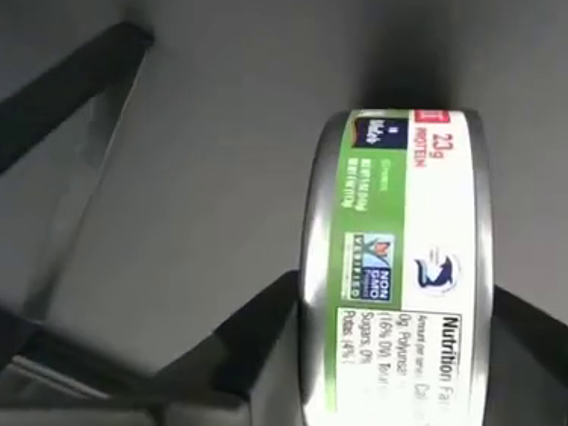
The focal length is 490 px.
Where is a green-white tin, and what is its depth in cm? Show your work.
Position in the image: (394, 284)
Edge pixels: (302, 287), (490, 293)
Size in pixels = √((490 − 302)² + (293 − 287)²) = 188 px
Actual size ≈ 3.2 cm
Distance = focal length × actual size ÷ size in pixels = 490 × 3.2 ÷ 188 = 8.3 cm
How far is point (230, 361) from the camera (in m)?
0.063
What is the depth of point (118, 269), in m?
0.234
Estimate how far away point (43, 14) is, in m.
0.149
